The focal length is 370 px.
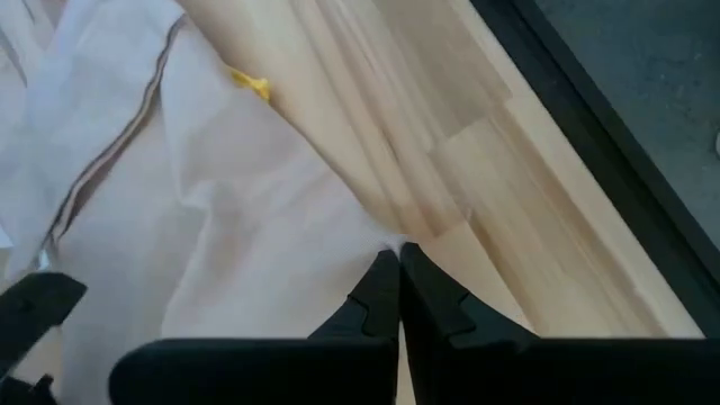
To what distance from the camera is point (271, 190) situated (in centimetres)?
20.2

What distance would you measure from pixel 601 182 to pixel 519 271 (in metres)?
0.052

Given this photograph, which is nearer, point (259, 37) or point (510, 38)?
point (510, 38)

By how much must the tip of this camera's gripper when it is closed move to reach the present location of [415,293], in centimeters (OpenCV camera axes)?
(0.1, 0.0, -3.1)

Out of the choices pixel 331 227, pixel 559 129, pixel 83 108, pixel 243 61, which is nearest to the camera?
pixel 559 129

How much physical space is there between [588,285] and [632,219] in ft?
0.107

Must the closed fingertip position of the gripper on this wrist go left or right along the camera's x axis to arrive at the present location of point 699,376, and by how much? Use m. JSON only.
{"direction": "right", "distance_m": 0.022}

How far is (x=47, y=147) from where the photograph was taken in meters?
0.273

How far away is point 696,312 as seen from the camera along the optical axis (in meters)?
0.143

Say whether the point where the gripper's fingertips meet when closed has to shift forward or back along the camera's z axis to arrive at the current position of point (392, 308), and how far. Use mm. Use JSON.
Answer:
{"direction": "back", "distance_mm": 39}

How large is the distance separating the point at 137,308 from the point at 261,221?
0.119 m

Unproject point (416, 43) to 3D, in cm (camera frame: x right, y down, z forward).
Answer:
(2.7, -8.1, 18.2)

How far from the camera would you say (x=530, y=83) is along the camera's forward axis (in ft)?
0.536

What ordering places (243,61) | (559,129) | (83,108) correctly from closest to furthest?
(559,129) < (243,61) < (83,108)

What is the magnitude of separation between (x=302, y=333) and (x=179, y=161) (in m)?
0.123

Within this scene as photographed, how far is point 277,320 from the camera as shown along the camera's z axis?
0.199 metres

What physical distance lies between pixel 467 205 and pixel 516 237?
0.027 meters

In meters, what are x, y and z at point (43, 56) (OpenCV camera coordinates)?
(-0.253, -0.118, 0.285)

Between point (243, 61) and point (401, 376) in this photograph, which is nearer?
point (401, 376)

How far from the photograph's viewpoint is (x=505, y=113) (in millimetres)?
168

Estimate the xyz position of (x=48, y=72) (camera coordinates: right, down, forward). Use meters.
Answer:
(-0.238, -0.101, 0.273)

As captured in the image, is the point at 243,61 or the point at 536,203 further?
the point at 243,61

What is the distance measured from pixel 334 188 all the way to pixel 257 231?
5.3cm

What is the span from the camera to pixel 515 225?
167 millimetres

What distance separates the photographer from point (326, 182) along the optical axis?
191 mm

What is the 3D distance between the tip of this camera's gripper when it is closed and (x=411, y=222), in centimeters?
7.8

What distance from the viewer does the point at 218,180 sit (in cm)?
20.9
